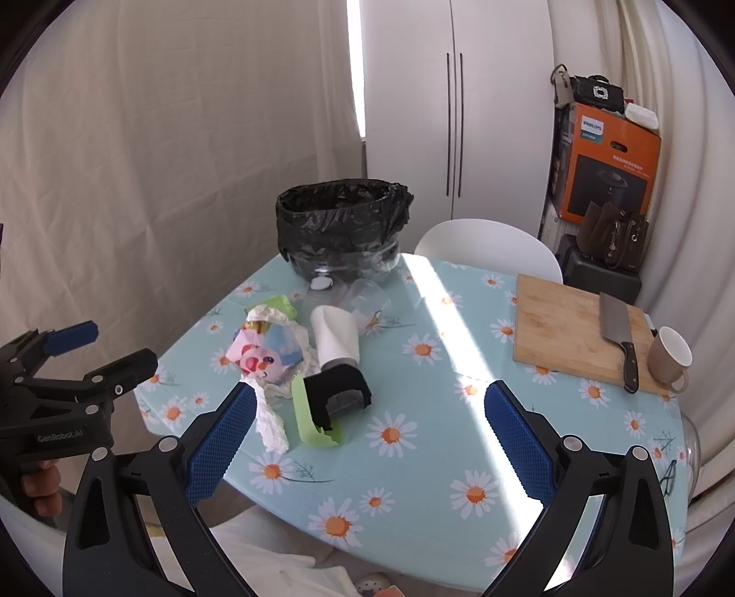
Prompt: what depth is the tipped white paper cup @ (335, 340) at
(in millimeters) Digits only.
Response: 384

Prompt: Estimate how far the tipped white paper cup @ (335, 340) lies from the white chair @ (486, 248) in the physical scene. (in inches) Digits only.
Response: 19.0

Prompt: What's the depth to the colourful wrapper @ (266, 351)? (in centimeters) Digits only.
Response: 34.3

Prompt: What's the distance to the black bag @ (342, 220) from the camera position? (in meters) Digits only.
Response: 0.429

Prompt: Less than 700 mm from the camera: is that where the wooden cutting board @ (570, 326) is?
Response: Yep

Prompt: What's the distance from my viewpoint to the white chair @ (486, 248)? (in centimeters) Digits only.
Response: 66.1

